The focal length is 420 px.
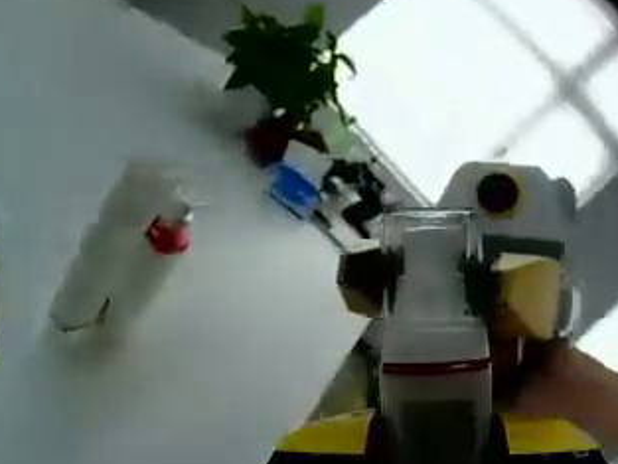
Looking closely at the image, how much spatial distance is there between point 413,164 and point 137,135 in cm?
195.7

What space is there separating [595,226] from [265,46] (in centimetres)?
210.4

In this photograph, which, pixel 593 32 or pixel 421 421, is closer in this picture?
pixel 421 421

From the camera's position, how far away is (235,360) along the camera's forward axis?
459 mm

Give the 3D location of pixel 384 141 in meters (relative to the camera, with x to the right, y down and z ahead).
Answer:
(0.430, -0.536, 2.401)

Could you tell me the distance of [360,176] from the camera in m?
1.489

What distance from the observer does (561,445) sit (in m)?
0.074

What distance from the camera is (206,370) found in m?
0.412

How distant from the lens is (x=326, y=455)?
0.087 metres

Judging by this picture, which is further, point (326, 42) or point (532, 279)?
point (326, 42)

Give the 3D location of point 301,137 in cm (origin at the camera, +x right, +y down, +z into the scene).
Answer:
(-2.7, -25.1, 110.9)

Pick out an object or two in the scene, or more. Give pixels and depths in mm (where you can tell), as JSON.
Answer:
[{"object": "potted plant", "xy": [285, 76], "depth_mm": 964}, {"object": "white tube", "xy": [111, 255], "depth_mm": 260}, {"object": "small clear bottle", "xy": [439, 441]}, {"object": "table", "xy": [8, 105]}, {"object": "red-banded bottle", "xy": [166, 232], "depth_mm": 298}]

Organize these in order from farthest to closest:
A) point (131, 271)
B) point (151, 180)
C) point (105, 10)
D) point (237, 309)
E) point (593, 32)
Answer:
point (593, 32)
point (105, 10)
point (237, 309)
point (131, 271)
point (151, 180)

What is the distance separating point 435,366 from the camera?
0.096 metres

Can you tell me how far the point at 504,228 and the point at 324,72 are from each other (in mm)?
912

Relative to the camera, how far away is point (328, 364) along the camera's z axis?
1.957 ft

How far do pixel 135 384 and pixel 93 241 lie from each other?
150 mm

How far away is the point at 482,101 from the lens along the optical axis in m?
2.205
